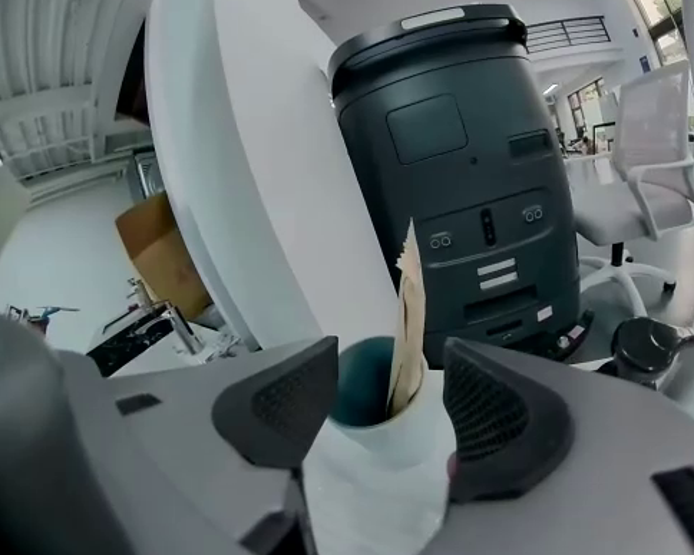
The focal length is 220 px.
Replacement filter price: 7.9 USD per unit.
Please estimate how far the dark grey cabinet at pixel x=459, y=177 lies from the surface at x=260, y=125. Answer: 37.9 cm
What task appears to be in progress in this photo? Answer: Gripping a cup-like container.
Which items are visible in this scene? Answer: The scene contains a gripper, a white cup-like container holding a torn tan piece of material, a large dark grey machine, an office chair and a brown cardboard-like object.
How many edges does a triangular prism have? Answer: A triangular prism has nine edges.
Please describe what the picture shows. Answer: The picture shows two dark gripper fingers on either side of a white cup-like container with a torn tan piece sticking out of it, in a bright indoor space with a large dark machine and an office chair behind.
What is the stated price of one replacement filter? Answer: The stated price of one replacement filter is 7.9 USD.
